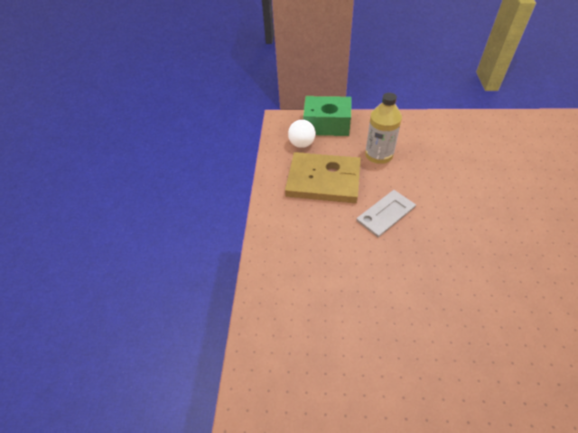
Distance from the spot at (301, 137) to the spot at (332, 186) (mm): 159
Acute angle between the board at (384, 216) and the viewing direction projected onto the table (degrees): 53
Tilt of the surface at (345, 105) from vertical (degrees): 90
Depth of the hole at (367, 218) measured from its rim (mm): 8
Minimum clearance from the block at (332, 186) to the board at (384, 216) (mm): 32
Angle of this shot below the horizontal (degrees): 51
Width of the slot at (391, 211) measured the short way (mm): 31
